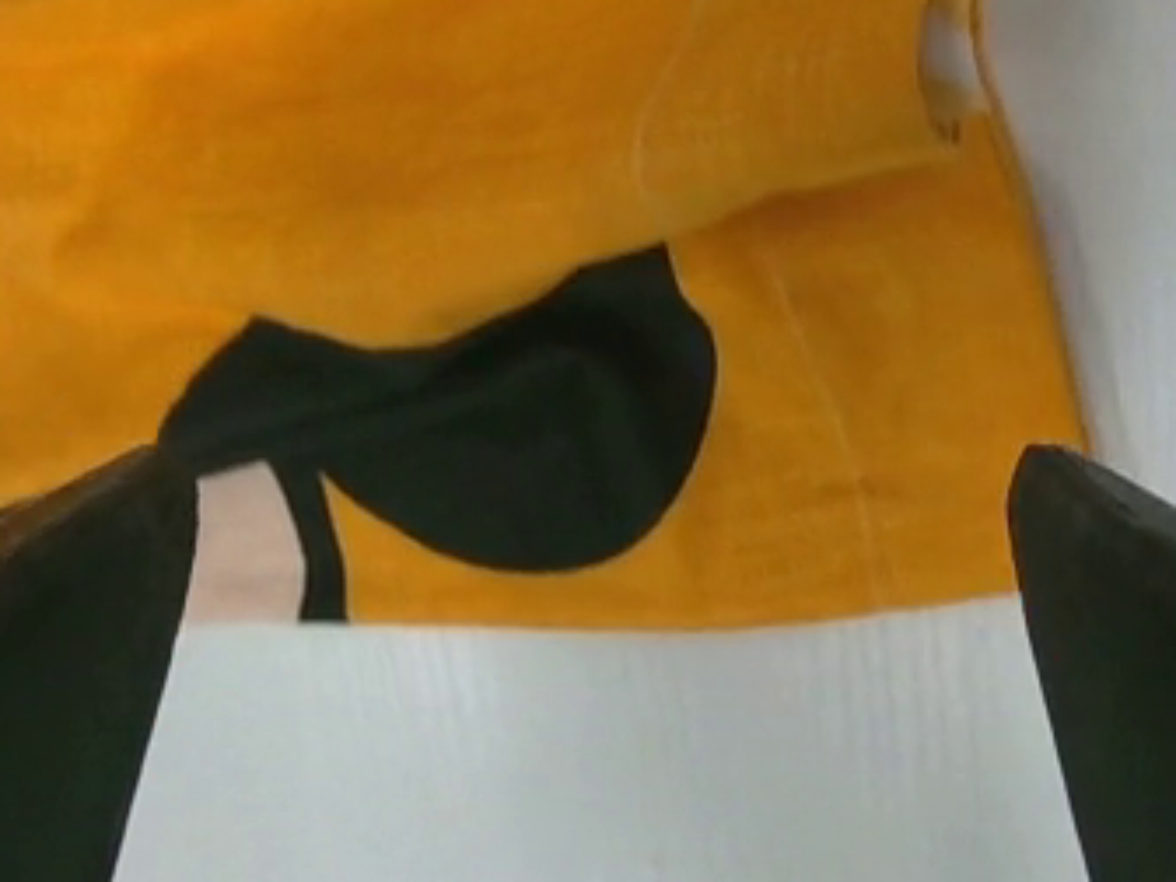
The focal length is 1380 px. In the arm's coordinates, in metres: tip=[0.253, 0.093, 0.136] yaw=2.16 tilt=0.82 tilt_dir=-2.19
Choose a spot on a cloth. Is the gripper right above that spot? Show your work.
Cloth: at (285, 26)
Going straight down, the gripper lands at: (835, 314)
Error right in the picture ≈ -0.120 m
Error up in the picture ≈ 0.056 m
Picture right, in the arm's axes = (cos(yaw), sin(yaw)) = (cos(2.16), sin(2.16)) = (-0.556, 0.831)
Picture up, in the arm's axes = (-sin(yaw), cos(yaw)) = (-0.831, -0.556)
Move = error right × picture right + error up × picture up = -0.120 × (-0.556, 0.831) + 0.056 × (-0.831, -0.556) = (0.020, -0.131) m
Target = tip + move = (0.253, 0.093) + (0.020, -0.131) = (0.273, -0.038) m
Distance to move = √(0.020² + (-0.131)²) = 0.133 m
Lined up (within 0.02 m)? 0.133 ≥ 0.02, so no
